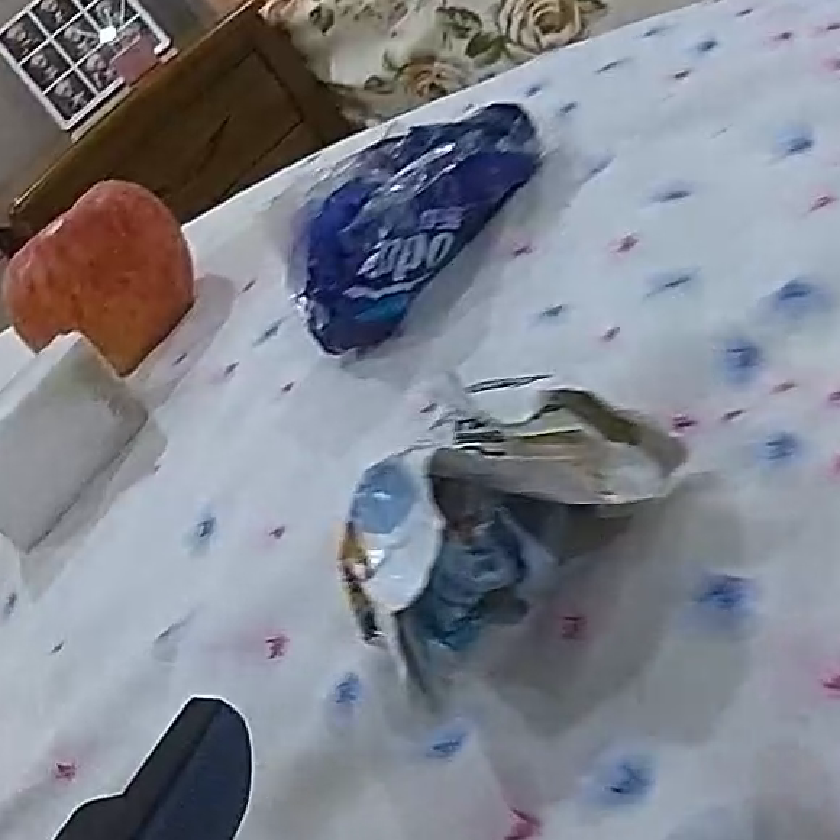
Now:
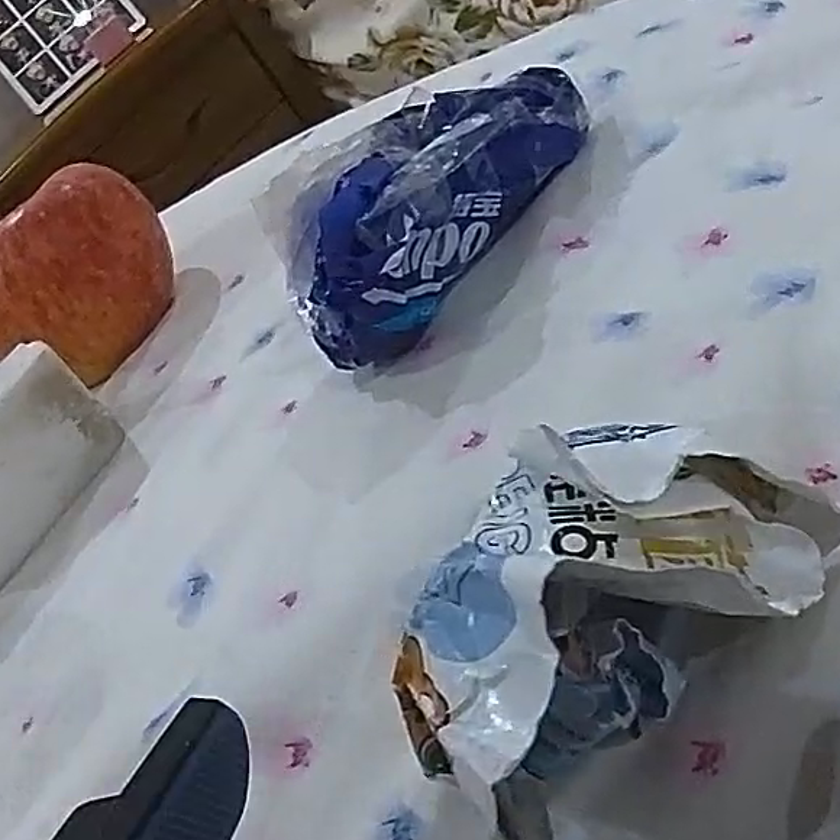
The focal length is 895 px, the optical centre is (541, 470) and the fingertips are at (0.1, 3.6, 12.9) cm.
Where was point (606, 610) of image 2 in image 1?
[482, 499]
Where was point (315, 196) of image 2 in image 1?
[308, 211]
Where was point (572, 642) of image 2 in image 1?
[464, 523]
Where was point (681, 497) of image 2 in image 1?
[547, 421]
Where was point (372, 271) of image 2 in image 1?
[352, 272]
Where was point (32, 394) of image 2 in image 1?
[69, 376]
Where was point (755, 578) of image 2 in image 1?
[605, 484]
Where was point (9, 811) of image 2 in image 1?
[39, 717]
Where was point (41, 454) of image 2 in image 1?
[75, 427]
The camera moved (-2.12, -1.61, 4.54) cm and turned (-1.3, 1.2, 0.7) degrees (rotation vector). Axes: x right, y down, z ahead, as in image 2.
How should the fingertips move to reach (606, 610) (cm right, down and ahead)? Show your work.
In image 1: (482, 499)
Lens distortion: small
Corrected for the turn = (482, 499) rotated by (1.3, -1.2, -0.7) degrees = (463, 480)
Shift in x = 463 − 606 = -143 px
Pixels from centre = 463 − 541 = -78 px
Depth = (focal length × move right − pixels from centre × move ahead) ÷ shift = (895 × (-2.12) − (-78) × 4.54) ÷ (-143) = (-1897.4 − (-354.12)) ÷ (-143) = -1543.28 ÷ (-143) = 10.8 cm
Right of the camera = (x − centre x) × depth ÷ focal length = (606 − 541) × 10.8 ÷ 895 = 0.8 cm
Down from the camera = (y − centre y) × depth ÷ focal length = (610 − 470) × 10.8 ÷ 895 = 1.7 cm
From the fingertips = (right, down, depth) − fingertips = (0.8, 1.7, 10.8) − (0.1, 3.6, 12.9) = (0.7, -1.9, -2.1) cm
Between the fingers? no
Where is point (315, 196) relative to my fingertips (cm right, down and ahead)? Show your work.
In image 1: (308, 211)
Lens distortion: too large to triangulate
Depth by eye ≈ 20.7 cm
Right of the camera ≈ -5.6 cm
Down from the camera ≈ -6.7 cm
From the fingertips = (right, down, depth) − fingertips = (-5.6, -6.7, 20.7) − (0.1, 3.6, 12.9) = (-5.7, -10.3, 7.8) cm
Between the fingers? no
